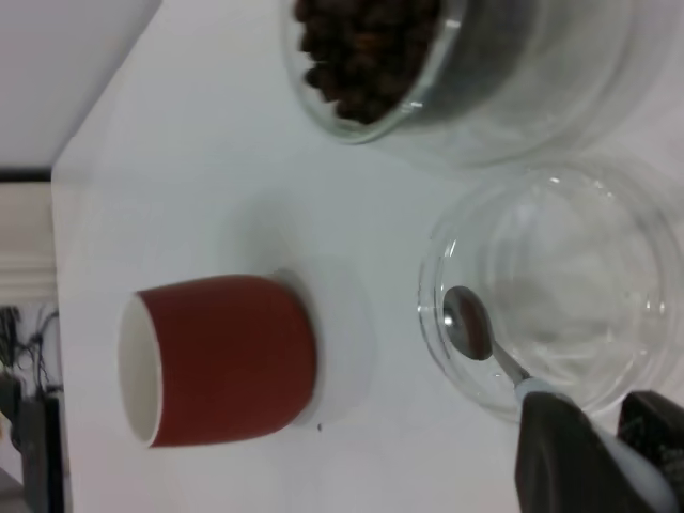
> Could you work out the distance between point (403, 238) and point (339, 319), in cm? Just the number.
6.6
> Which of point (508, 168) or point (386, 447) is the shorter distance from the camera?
point (508, 168)
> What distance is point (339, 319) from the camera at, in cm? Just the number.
32.9
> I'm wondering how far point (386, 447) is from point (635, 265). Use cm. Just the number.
15.3
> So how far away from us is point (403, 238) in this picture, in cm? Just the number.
28.3
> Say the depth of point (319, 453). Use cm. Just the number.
35.3
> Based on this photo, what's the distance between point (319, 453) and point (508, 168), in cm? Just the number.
19.7
